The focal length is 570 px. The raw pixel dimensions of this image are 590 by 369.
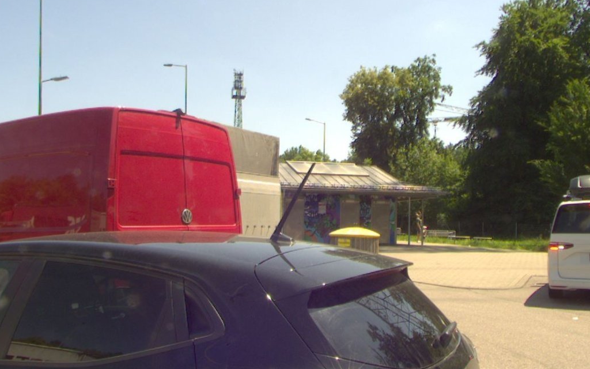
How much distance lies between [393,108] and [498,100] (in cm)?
1802

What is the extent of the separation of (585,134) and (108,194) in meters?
33.6

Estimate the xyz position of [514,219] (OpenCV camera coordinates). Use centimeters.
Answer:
(1990, 315, 5192)

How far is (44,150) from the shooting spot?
5.44m

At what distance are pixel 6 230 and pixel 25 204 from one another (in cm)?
40

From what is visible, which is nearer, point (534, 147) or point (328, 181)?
point (328, 181)

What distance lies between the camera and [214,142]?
597 centimetres

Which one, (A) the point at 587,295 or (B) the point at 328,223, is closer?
(A) the point at 587,295

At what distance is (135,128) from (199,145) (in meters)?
0.80

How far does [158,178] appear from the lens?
5.26 metres

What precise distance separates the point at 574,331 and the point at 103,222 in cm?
637

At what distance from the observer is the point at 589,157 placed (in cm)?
3216

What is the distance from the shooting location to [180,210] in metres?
5.44

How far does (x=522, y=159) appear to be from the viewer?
49.0 m

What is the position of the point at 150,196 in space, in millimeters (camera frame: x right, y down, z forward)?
(-1338, 108, 5179)

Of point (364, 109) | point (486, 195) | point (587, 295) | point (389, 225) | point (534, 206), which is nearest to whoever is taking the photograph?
point (587, 295)

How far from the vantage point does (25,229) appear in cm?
544

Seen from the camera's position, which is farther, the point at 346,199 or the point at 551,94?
the point at 551,94

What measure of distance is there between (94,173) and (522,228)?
5133cm

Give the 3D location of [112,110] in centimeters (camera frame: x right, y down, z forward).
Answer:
(-162, -62, 502)

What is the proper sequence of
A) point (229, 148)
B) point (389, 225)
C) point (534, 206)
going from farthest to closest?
point (534, 206), point (389, 225), point (229, 148)

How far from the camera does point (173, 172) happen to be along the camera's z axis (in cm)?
541

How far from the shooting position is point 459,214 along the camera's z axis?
60.6 meters
